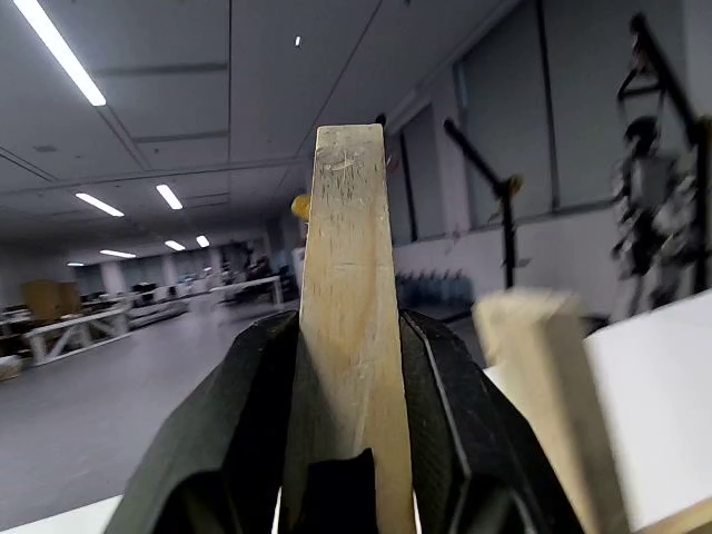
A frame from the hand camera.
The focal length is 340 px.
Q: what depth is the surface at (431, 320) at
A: 82 millimetres.
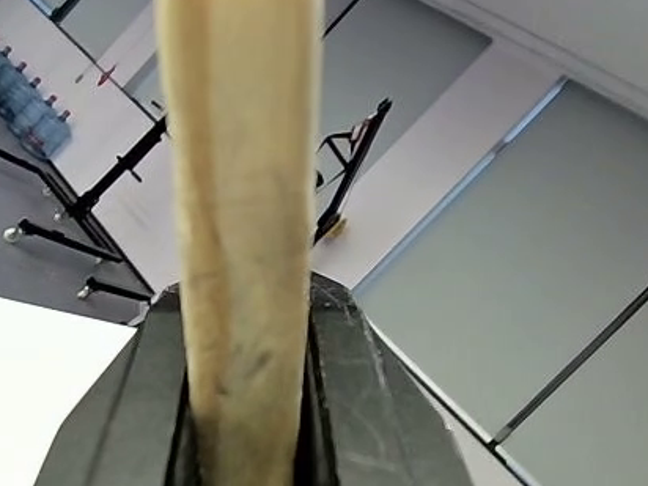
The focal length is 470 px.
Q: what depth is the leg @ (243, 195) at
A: 53 millimetres.
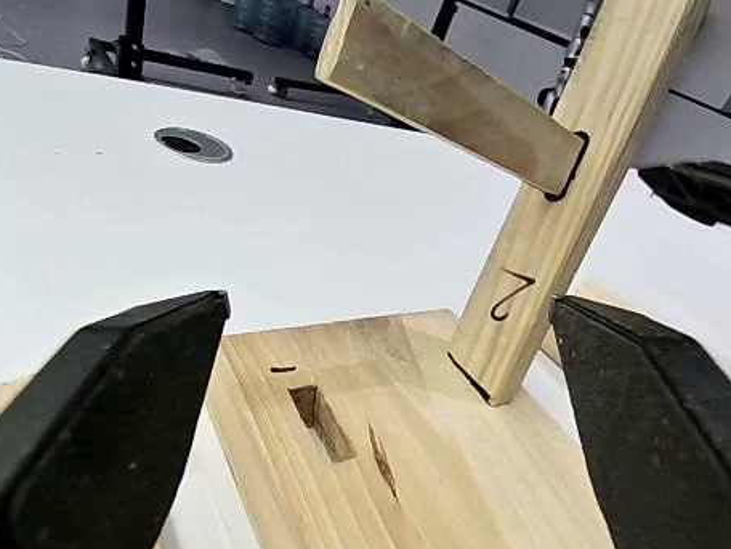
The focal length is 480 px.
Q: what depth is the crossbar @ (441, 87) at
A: 147 millimetres.
